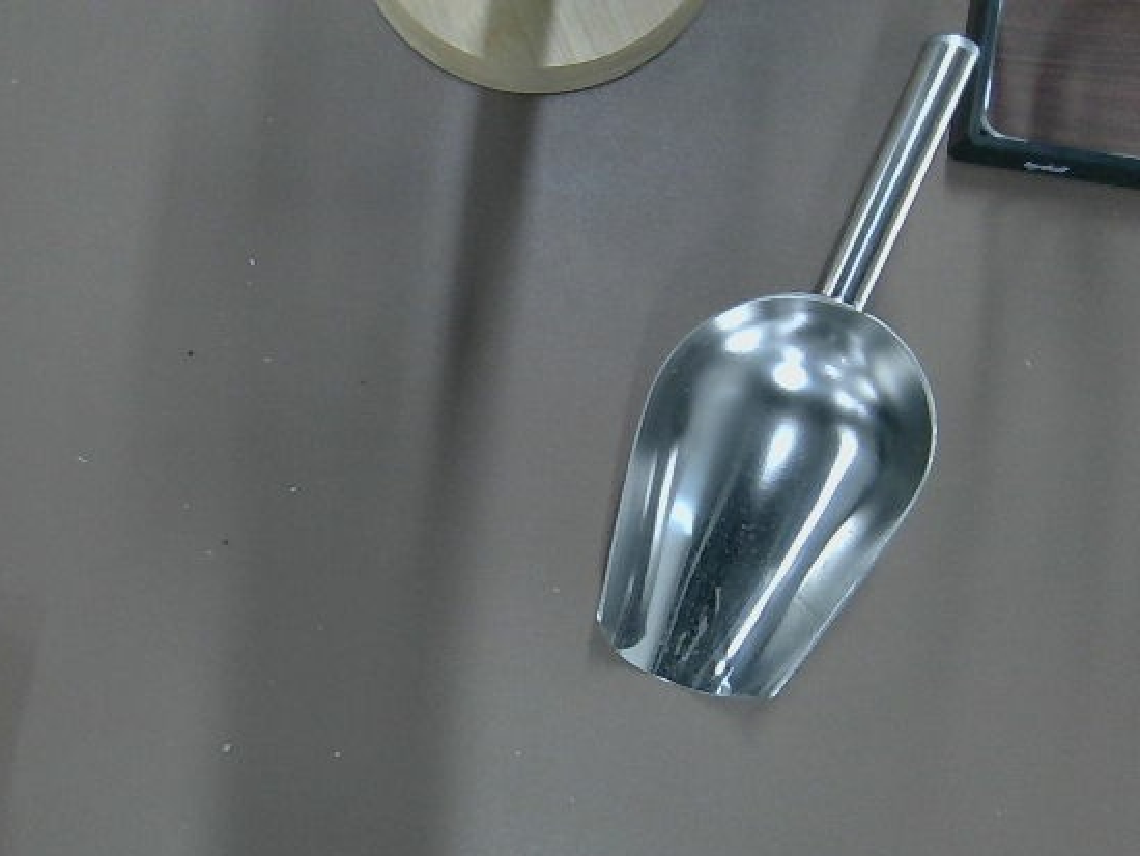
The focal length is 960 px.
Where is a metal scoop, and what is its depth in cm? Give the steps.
Position in the image: (782, 446)
Edge pixels: (733, 308), (933, 441)
Size in pixels = √((933 − 733)² + (441 − 308)²) = 240 px
Physical size ≈ 8.4 cm
Distance = focal length × physical size ÷ size in pixels = 960 × 8.4 ÷ 240 = 33.6 cm
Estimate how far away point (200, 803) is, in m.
0.37
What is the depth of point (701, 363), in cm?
33.9
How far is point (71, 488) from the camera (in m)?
0.38
